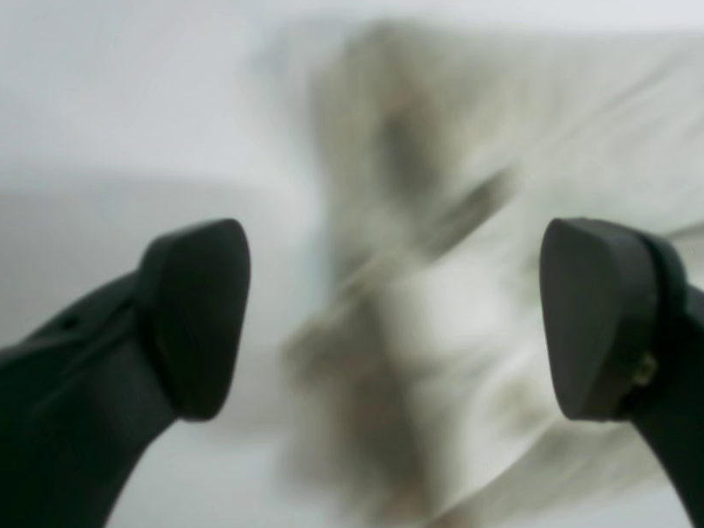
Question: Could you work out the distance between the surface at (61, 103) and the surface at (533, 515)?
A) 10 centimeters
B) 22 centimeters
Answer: B

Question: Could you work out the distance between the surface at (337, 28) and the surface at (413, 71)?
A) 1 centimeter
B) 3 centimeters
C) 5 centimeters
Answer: B

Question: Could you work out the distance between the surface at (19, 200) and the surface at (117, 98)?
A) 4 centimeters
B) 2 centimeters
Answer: A

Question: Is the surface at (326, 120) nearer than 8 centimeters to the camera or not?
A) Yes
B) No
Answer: B

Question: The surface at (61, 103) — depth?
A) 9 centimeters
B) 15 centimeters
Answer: B

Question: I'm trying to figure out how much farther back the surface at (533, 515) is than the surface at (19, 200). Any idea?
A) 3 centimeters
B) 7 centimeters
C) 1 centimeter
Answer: A

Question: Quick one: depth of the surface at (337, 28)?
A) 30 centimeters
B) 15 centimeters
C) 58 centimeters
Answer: B

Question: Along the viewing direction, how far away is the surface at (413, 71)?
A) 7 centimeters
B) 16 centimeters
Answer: B

